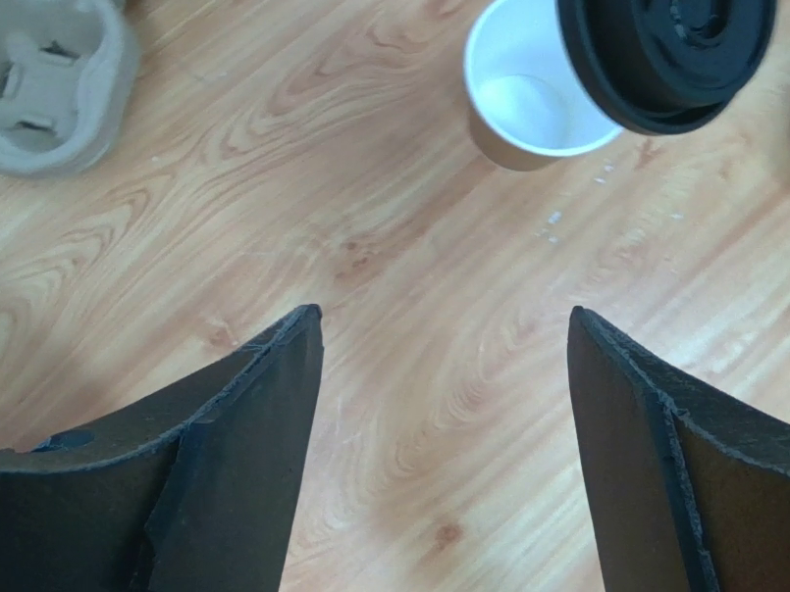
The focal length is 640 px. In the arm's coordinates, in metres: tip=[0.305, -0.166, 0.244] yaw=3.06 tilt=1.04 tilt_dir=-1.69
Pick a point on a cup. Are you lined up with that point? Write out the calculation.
Cup: pixel (541, 123)
Going straight down, the gripper lands at: (418, 339)
Offset right in the image: about 0.074 m
Offset up in the image: about 0.135 m
Image right, in the arm's axes = (cos(yaw), sin(yaw)) = (cos(3.06), sin(3.06)) = (-0.997, 0.082)
Image up, in the arm's axes = (-sin(yaw), cos(yaw)) = (-0.082, -0.997)
Move = offset right * image right + offset up * image up = 0.074 * (-0.997, 0.082) + 0.135 * (-0.082, -0.997) = (-0.085, -0.129) m
Target = tip + move = (0.305, -0.166) + (-0.085, -0.129) = (0.220, -0.295) m
Length of the move = sqrt((-0.085)^2 + (-0.129)^2) = 0.154 m
Lined up (within 0.02 m)? 0.154 >= 0.02, so no
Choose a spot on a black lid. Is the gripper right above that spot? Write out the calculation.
Black lid: pixel (662, 2)
Going straight down, the gripper lands at: (418, 339)
Offset right in the image: about 0.065 m
Offset up in the image: about 0.098 m
Image right, in the arm's axes = (cos(yaw), sin(yaw)) = (cos(3.06), sin(3.06)) = (-0.997, 0.082)
Image up, in the arm's axes = (-sin(yaw), cos(yaw)) = (-0.082, -0.997)
Move = offset right * image right + offset up * image up = 0.065 * (-0.997, 0.082) + 0.098 * (-0.082, -0.997) = (-0.073, -0.092) m
Target = tip + move = (0.305, -0.166) + (-0.073, -0.092) = (0.232, -0.258) m
Length of the move = sqrt((-0.073)^2 + (-0.092)^2) = 0.117 m
Lined up (within 0.02 m)? 0.117 >= 0.02, so no
